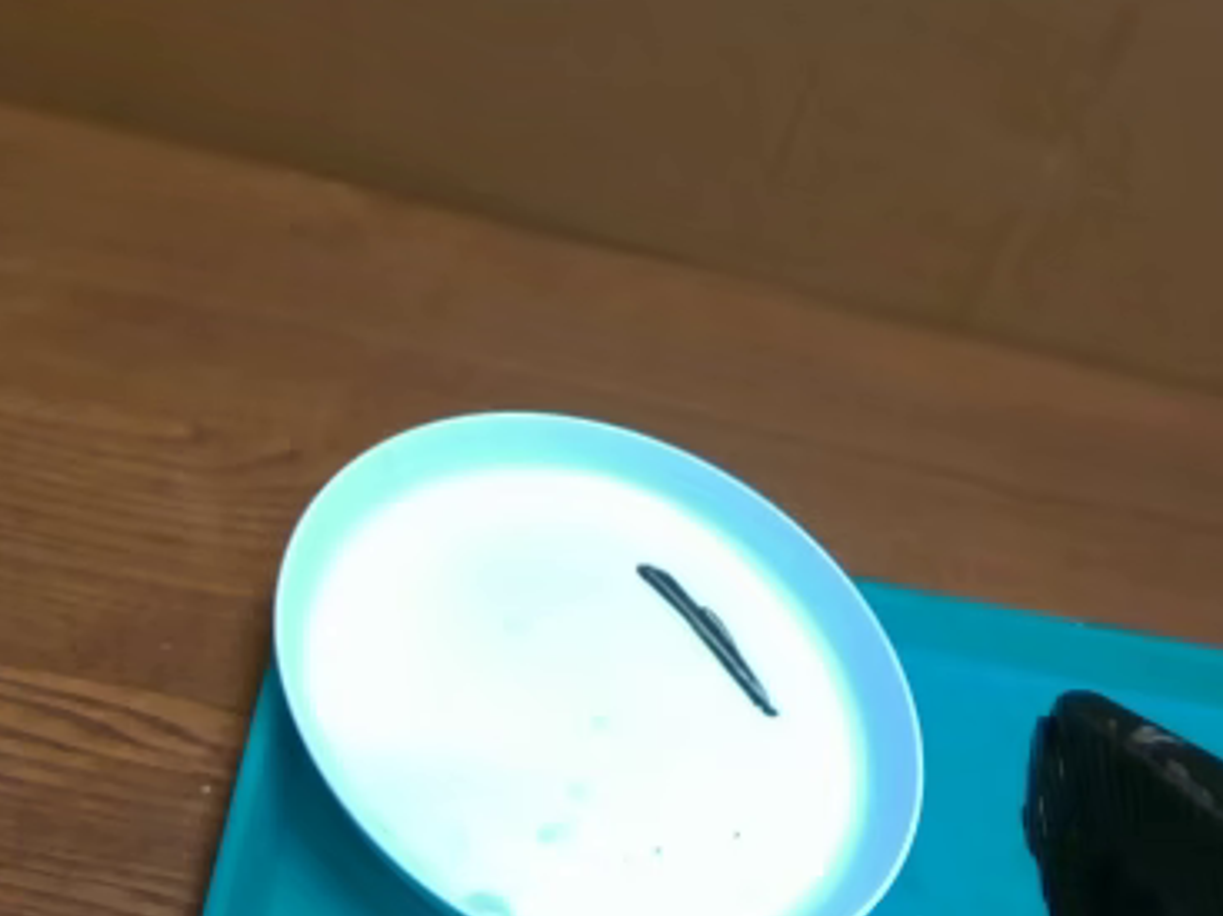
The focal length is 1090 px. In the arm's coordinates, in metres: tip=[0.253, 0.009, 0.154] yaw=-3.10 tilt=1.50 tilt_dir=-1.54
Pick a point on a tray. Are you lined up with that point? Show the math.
Tray: at (308, 894)
Going straight down, the gripper lands: below the image
Offset right in the image: about -0.004 m
Offset up in the image: about 0.086 m
Image right, in the arm's axes = (cos(yaw), sin(yaw)) = (cos(-3.10), sin(-3.10)) = (-0.999, -0.042)
Image up, in the arm's axes = (-sin(yaw), cos(yaw)) = (0.042, -0.999)
Move = offset right * image right + offset up * image up = -0.004 * (-0.999, -0.042) + 0.086 * (0.042, -0.999) = (0.008, -0.086) m
Target = tip + move = (0.253, 0.009) + (0.008, -0.086) = (0.261, -0.077) m
Length of the move = sqrt(0.008^2 + (-0.086)^2) = 0.086 m
Lined up (within 0.02 m)? 0.086 >= 0.02, so no
